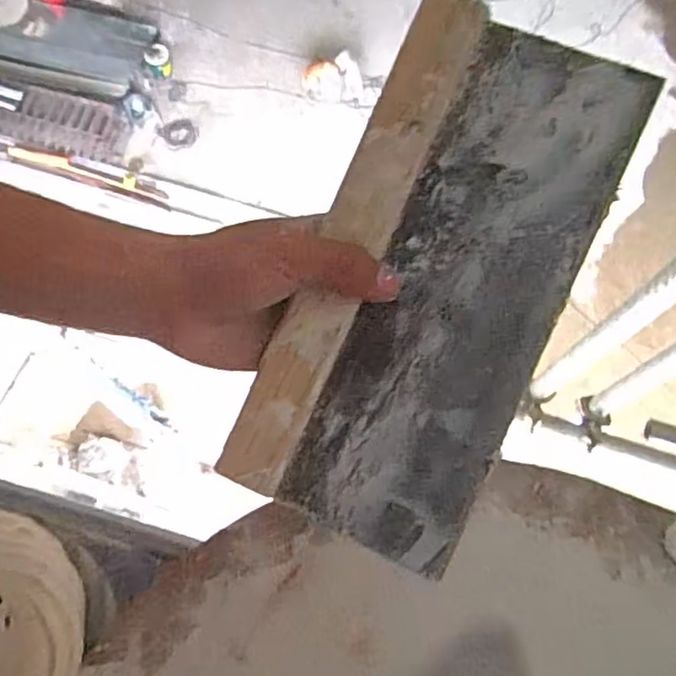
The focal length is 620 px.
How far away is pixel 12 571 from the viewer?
39.2 centimetres

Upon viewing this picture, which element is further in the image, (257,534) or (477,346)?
(257,534)

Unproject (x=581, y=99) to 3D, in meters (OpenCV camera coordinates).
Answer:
(0.112, -0.109, 0.286)

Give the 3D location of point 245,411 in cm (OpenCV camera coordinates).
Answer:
(-4.4, 3.5, 29.2)

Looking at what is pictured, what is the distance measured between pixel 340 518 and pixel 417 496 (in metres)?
0.037

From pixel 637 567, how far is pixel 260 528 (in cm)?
25.7

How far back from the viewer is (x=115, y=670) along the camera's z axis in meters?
0.401

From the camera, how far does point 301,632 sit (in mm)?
411

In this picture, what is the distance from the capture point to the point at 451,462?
0.282m

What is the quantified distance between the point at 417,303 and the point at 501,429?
0.068 meters

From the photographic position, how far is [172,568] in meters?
0.424

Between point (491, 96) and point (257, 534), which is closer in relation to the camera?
point (491, 96)

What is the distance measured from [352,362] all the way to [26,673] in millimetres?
282

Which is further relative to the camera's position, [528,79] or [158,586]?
[158,586]

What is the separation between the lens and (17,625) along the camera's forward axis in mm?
379

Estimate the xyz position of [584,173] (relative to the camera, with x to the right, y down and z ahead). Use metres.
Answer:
(0.112, -0.075, 0.283)

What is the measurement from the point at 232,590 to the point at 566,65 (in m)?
0.370

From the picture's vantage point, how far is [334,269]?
27.6cm

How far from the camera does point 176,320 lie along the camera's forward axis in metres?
0.286

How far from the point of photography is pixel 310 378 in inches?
11.36

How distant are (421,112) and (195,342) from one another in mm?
151
